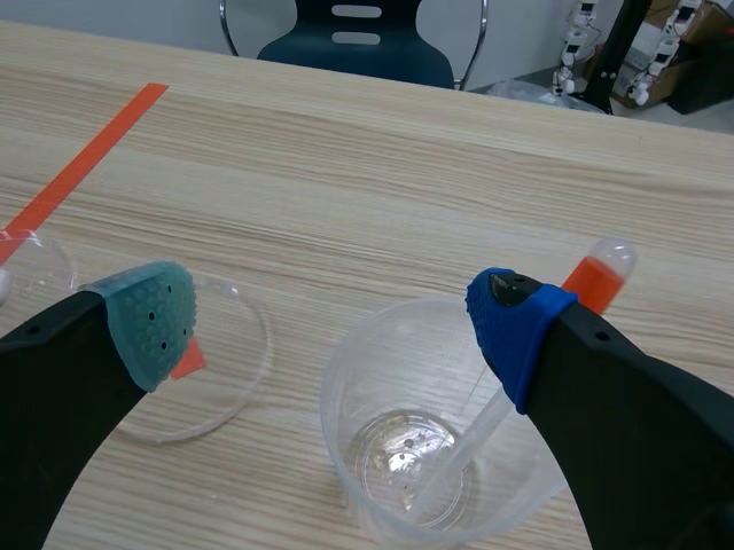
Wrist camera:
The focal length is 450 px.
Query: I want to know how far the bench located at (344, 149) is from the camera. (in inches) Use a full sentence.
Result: Relative to the camera, the bench located at (344, 149) sits at a depth of 13.9 in.
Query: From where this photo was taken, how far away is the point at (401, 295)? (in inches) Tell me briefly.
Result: The point at (401, 295) is at a depth of 10.9 in.
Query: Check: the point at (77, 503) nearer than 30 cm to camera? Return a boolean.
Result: True
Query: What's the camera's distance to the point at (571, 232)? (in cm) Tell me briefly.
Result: The point at (571, 232) sits 31.3 cm from the camera.
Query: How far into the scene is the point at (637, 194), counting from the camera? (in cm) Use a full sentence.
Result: Looking through the camera, the point at (637, 194) is about 33.8 cm away.
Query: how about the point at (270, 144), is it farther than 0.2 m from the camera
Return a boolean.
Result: True
